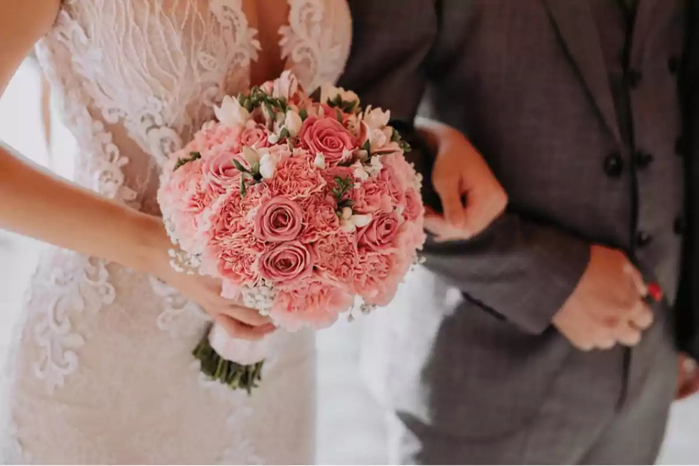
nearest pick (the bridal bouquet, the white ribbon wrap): the bridal bouquet
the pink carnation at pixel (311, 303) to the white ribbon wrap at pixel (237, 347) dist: 22 centimeters
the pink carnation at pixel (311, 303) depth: 88 centimeters
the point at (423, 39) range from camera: 108 centimeters
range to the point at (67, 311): 103 centimeters
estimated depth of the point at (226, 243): 86 centimeters
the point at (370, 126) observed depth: 91 centimeters
